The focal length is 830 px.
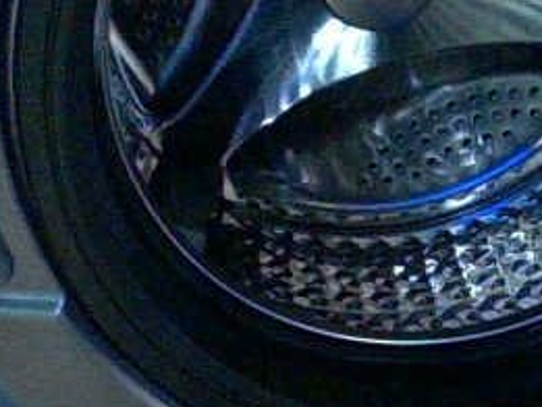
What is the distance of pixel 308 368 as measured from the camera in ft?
1.463

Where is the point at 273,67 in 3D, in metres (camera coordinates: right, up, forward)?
(0.001, 0.122, 0.781)

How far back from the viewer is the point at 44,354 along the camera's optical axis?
379 mm

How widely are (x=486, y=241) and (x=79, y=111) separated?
44.1 cm

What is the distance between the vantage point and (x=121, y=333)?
0.383 metres

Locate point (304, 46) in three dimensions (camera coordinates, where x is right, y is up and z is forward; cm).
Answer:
(2.9, 13.9, 77.3)

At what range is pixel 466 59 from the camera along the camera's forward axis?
0.785m

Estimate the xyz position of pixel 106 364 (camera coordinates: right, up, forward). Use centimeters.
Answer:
(-7.7, -7.6, 38.3)

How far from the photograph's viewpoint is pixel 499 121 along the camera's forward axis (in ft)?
2.644

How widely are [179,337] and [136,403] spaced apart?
0.039 m

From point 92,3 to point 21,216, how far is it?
3.69 inches

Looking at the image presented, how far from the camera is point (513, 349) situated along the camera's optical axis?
458 mm

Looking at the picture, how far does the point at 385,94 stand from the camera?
0.793 m

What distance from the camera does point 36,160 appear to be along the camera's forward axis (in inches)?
13.47

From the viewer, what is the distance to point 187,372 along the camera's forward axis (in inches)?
15.72
